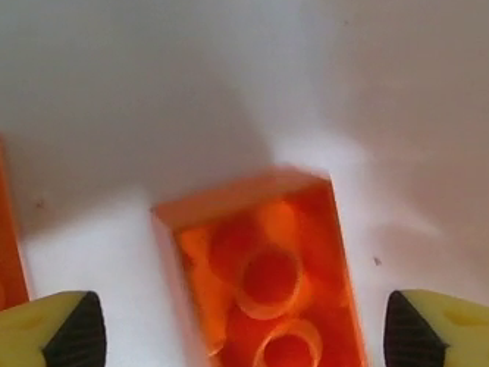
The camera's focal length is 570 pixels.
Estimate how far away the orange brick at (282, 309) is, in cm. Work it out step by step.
True span ≈ 3.0 cm
Endpoints: (196, 334), (353, 290)
Span in the image = √((353 - 196)² + (334 - 290)²) = 163 px
Depth = focal length · true span / span in the image = 570 · 3.0 / 163 = 10.5 cm
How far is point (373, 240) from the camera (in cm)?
13.0
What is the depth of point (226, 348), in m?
0.101
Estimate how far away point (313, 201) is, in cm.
10.5
